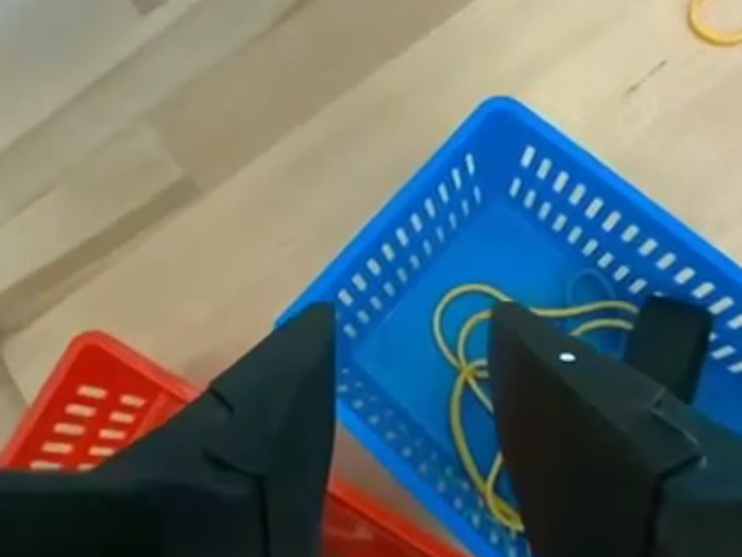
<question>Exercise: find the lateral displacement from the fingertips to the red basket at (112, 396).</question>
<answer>Left 9.4 centimeters.</answer>
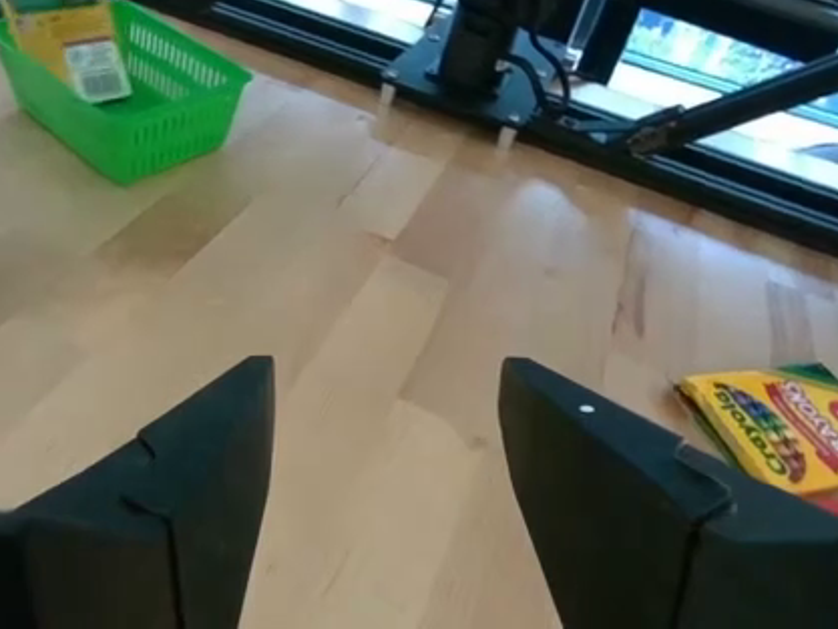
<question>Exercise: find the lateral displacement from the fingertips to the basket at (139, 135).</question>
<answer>Left 12.3 centimeters.</answer>
